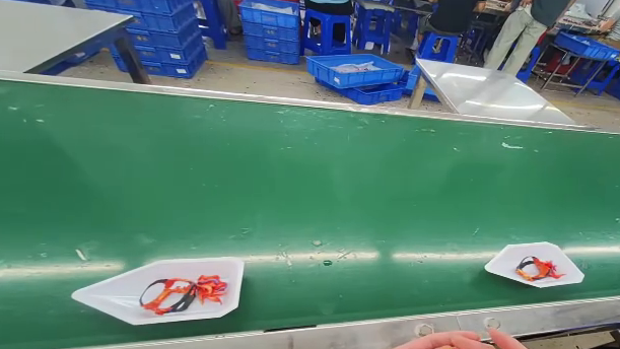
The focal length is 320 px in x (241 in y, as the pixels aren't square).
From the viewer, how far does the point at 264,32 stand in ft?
9.152

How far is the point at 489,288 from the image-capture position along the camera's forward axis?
34.1cm

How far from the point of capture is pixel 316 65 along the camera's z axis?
248.7 centimetres

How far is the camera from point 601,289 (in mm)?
319

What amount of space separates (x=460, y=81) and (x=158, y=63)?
248.4cm

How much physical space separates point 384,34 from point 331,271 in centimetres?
390.4

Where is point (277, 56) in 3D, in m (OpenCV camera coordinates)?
(-0.184, -1.150, 2.842)

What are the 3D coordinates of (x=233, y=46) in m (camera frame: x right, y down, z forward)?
(-0.549, -1.329, 3.173)

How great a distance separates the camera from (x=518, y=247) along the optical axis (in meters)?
0.352

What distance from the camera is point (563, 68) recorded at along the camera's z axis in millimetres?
3421

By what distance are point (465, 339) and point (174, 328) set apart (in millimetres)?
275

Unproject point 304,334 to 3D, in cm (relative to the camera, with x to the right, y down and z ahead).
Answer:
(-0.8, 20.6, 28.9)

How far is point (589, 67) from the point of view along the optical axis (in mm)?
3385

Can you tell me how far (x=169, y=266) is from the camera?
0.355 metres

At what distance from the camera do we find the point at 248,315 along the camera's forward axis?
0.323m
